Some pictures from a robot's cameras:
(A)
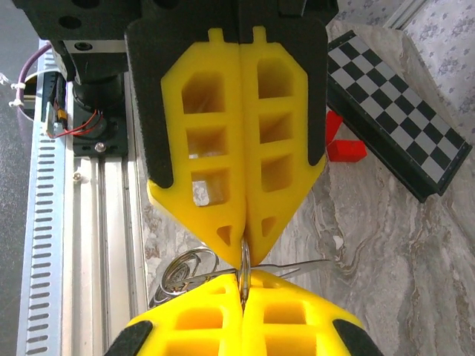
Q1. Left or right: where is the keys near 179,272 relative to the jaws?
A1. Left

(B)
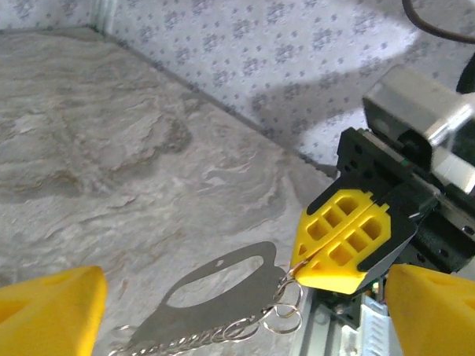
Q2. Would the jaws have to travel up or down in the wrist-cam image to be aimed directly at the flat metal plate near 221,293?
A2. Down

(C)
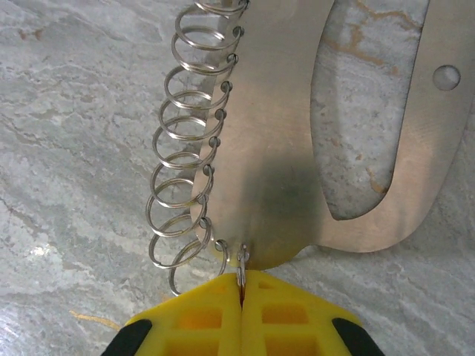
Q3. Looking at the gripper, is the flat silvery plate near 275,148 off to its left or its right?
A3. Right

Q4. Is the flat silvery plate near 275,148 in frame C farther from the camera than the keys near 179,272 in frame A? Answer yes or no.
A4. No

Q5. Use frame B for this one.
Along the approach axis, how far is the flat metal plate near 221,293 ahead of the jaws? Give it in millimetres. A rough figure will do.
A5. 202 mm

